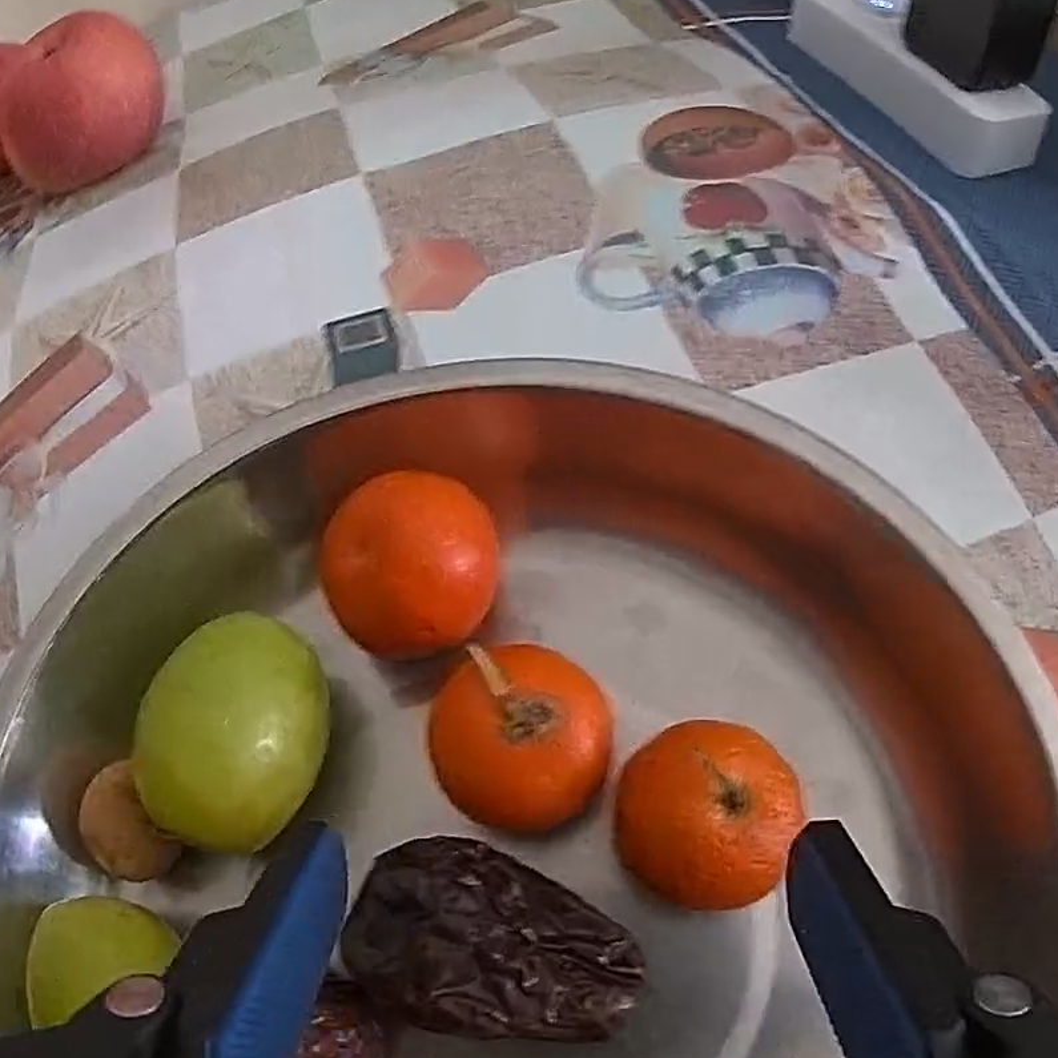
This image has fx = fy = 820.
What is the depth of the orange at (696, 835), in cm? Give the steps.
Physical span ≈ 3.4 cm
Edges: (670, 900), (741, 725)
Span in the image = sqrt((741 - 670)^2 + (900 - 725)^2) = 189 px
Distance = focal length * physical span / span in the image = 820 * 3.4 / 189 = 14.8 cm
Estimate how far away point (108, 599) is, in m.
0.160
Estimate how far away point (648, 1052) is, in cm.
14.7
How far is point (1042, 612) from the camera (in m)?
0.174
